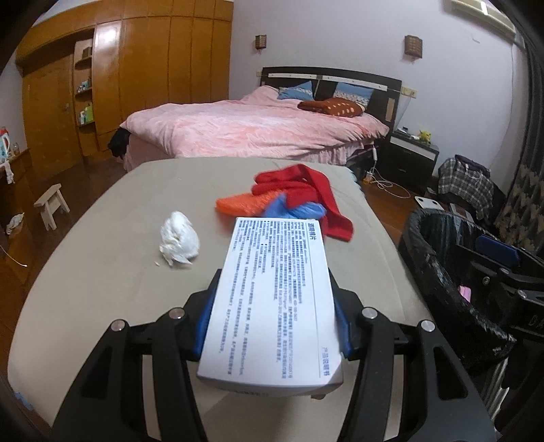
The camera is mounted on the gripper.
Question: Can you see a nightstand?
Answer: Yes

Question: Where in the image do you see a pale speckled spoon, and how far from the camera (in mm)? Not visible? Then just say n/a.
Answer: n/a

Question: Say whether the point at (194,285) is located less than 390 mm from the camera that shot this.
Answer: Yes

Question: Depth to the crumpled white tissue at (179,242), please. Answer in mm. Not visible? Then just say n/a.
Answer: 209 mm

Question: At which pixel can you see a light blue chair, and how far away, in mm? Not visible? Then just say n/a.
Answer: n/a

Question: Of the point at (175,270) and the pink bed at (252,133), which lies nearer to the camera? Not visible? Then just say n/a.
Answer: The point at (175,270)

